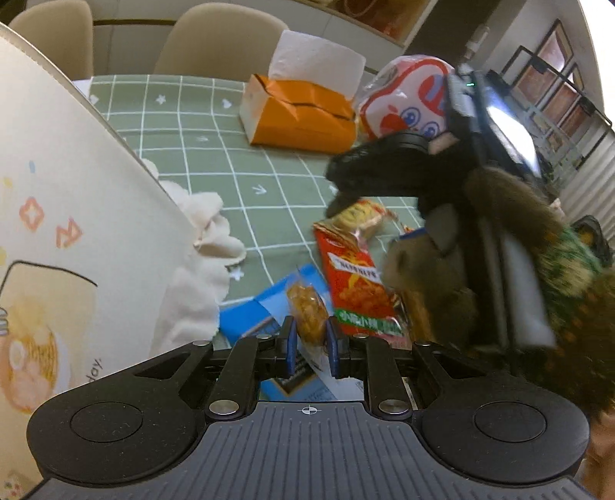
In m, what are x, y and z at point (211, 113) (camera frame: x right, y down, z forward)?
(-0.137, -0.199, 0.355)

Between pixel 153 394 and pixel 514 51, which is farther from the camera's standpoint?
pixel 514 51

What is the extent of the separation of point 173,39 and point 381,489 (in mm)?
941

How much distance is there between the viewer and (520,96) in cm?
157.0

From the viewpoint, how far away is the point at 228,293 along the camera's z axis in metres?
0.212

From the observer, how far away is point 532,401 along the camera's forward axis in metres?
0.050

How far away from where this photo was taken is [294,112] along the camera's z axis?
32.1 cm

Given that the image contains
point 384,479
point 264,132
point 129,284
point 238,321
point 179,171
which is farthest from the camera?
point 264,132

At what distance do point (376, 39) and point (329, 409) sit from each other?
144.9 centimetres

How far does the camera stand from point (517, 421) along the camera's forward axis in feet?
0.148

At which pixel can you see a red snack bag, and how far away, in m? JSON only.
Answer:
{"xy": [358, 285], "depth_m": 0.236}

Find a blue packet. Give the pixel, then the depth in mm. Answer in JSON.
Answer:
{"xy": [261, 319], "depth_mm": 195}

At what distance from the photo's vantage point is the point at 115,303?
4.80 inches

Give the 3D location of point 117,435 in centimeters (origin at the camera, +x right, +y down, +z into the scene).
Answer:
(-4.1, 3.9, 4.2)

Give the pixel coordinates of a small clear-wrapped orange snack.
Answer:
[308, 312]

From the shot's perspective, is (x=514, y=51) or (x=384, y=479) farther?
(x=514, y=51)

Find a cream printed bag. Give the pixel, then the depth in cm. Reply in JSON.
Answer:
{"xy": [69, 239], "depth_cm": 9.5}

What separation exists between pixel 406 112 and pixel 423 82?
0.062 meters

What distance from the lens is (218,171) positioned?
0.286m

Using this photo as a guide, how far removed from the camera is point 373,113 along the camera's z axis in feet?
1.436

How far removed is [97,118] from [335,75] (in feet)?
1.044
